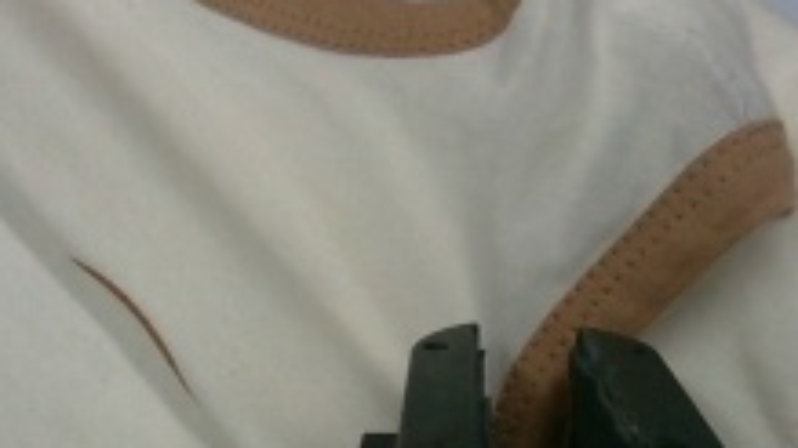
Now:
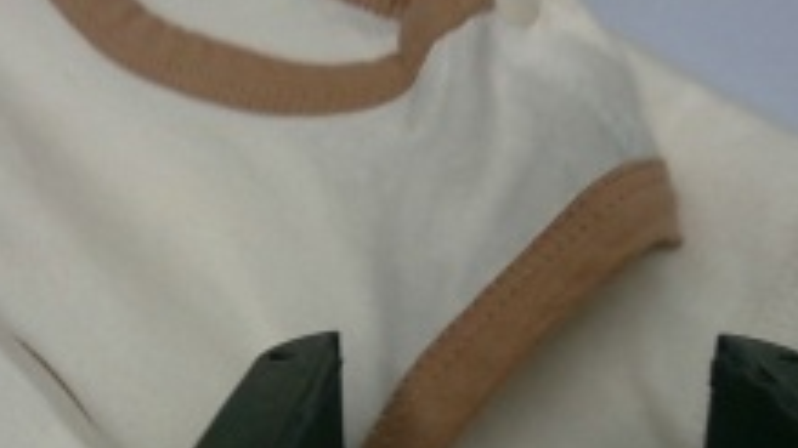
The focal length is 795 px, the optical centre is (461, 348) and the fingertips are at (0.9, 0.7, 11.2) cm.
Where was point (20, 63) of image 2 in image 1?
out of view
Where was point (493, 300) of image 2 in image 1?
[597, 286]
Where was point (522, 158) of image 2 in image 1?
[626, 119]
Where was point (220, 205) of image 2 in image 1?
[298, 152]
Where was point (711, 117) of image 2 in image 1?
out of view
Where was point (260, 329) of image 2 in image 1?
[352, 292]
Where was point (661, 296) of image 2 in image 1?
[772, 267]
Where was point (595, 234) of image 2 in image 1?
[706, 213]
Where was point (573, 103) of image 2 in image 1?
[683, 57]
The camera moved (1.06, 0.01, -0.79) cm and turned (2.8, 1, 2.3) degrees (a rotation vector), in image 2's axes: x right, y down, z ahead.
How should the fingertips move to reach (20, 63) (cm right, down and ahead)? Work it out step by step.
Same point in image 1: out of view, so can't triangulate
Depth by eye ≈ 15.7 cm
Right of the camera = (x − centre x) × depth ÷ focal length = (20 − 461) × 15.7 ÷ 795 = -8.7 cm
Down from the camera = (y − centre y) × depth ÷ focal length = (63 − 348) × 15.7 ÷ 795 = -5.6 cm
From the fingertips = (right, down, depth) − fingertips = (-8.7, -5.6, 15.7) − (0.9, 0.7, 11.2) = (-9.6, -6.3, 4.5) cm
Would closing now pinch that exact spot? no
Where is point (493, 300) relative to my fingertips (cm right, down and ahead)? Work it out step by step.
Same point in image 1: (597, 286)
Lens distortion: small
Without the rotation = (597, 286) rotated by (-2.8, -1, -2.3) degrees = (581, 320)
Shift in x = 581 − 493 = 88 px
Pixels from centre = 581 − 461 = 120 px
Depth = (focal length × move right − pixels from centre × move ahead) ÷ shift = (795 × 1.06 − 120 × (-0.79)) ÷ 88 = (842.7 − (-94.8)) ÷ 88 = 937.5 ÷ 88 = 10.7 cm
Right of the camera = (x − centre x) × depth ÷ focal length = (493 − 461) × 10.7 ÷ 795 = 0.4 cm
Down from the camera = (y − centre y) × depth ÷ focal length = (300 − 348) × 10.7 ÷ 795 = -0.6 cm
From the fingertips = (right, down, depth) − fingertips = (0.4, -0.6, 10.7) − (0.9, 0.7, 11.2) = (-0.5, -1.3, -0.5) cm
Would closing now pinch that exact spot? maybe
